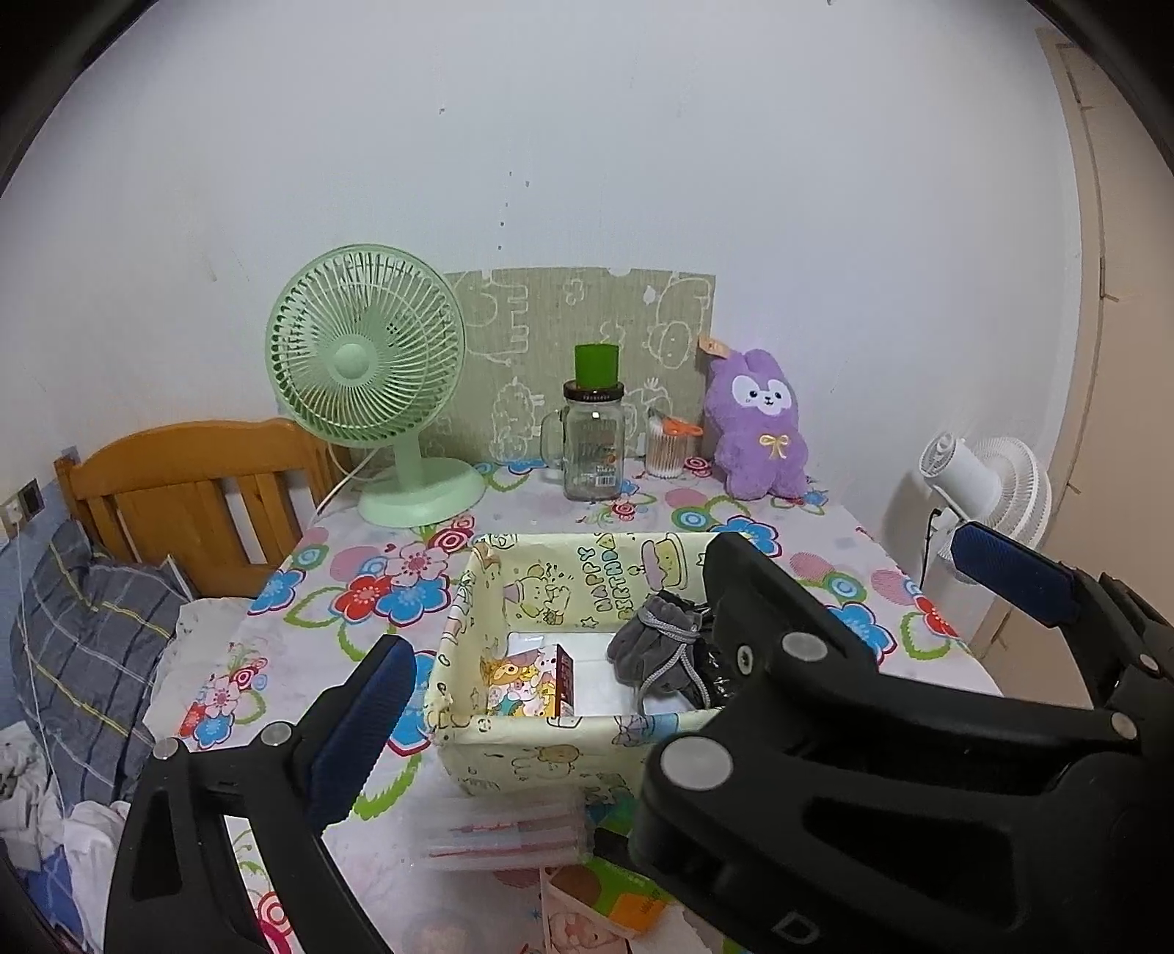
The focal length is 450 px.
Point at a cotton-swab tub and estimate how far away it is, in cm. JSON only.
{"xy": [672, 452], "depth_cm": 60.5}
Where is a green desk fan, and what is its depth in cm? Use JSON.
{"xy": [367, 368], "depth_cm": 37.1}
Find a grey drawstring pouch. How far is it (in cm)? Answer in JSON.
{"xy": [657, 639], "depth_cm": 27.0}
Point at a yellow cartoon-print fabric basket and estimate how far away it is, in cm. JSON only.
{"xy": [558, 749], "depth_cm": 18.2}
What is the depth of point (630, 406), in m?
0.657
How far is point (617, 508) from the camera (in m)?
0.547
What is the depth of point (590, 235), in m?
0.529
